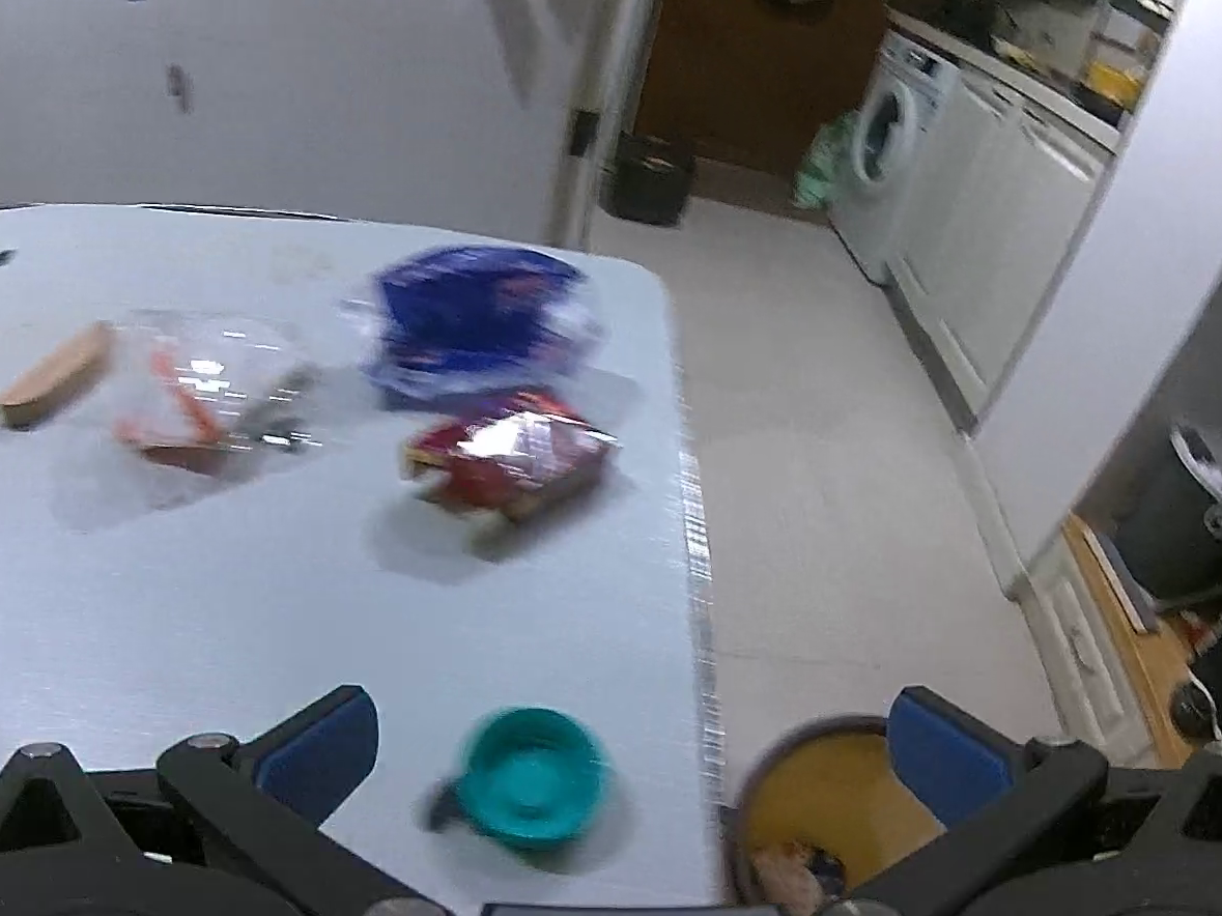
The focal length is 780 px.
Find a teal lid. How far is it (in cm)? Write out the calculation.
Position in the image: (531, 779)
Edges: (467, 746), (598, 812)
Size in pixels = sqrt((598 - 467)^2 + (812 - 746)^2) = 147 px
Real size ≈ 4.9 cm
Distance from the camera = focal length * real size / size in pixels = 780 * 4.9 / 147 = 26.0 cm
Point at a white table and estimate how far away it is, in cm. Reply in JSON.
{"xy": [118, 637], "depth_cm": 25.8}
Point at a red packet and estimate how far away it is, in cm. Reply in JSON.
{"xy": [509, 452], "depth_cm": 33.7}
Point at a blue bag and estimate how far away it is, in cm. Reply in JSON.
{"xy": [475, 323], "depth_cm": 40.1}
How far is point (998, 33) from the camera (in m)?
2.259
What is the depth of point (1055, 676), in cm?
132.7
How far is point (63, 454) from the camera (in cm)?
31.4
